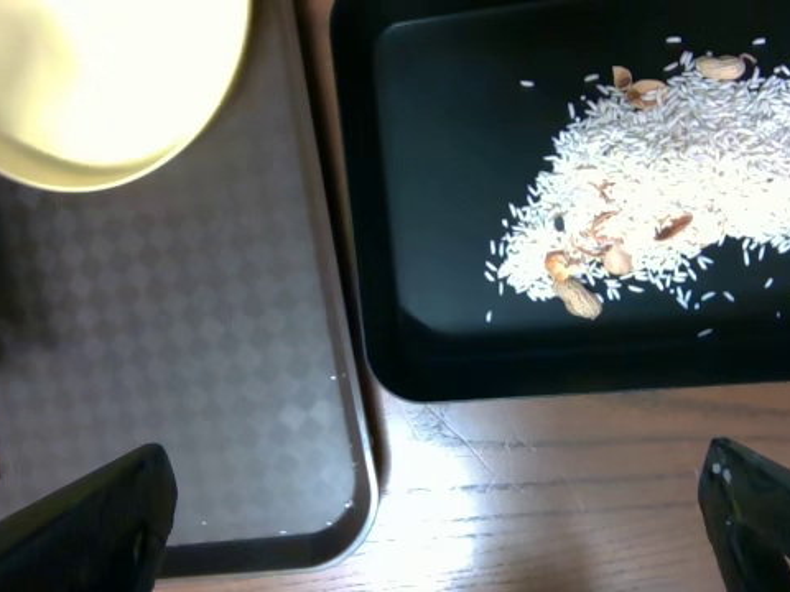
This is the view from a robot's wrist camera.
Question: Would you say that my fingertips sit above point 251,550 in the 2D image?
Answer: Yes.

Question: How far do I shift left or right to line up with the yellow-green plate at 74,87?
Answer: 18.4 cm to the left.

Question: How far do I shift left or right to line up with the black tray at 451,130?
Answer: 1.1 cm to the right.

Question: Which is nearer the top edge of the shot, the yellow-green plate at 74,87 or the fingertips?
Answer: The yellow-green plate at 74,87.

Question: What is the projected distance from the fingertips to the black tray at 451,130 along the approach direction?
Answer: ~19.7 cm.

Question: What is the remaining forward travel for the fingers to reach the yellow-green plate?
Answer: ~22.2 cm.

